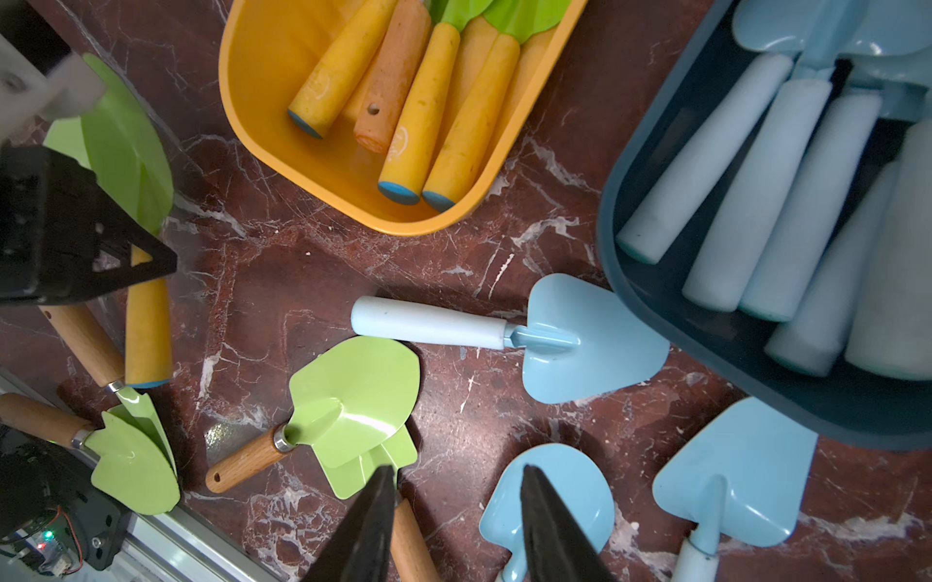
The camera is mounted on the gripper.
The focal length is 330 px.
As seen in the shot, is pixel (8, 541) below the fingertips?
yes

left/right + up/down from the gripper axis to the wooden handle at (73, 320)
left 31.8 cm; down 5.1 cm

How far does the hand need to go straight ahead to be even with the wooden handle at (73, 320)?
16.5 cm

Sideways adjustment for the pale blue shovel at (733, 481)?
right 16.4 cm

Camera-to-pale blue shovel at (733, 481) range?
19.5 cm

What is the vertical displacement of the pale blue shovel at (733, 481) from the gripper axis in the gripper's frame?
down 9.4 cm

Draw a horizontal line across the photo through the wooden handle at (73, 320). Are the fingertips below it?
yes

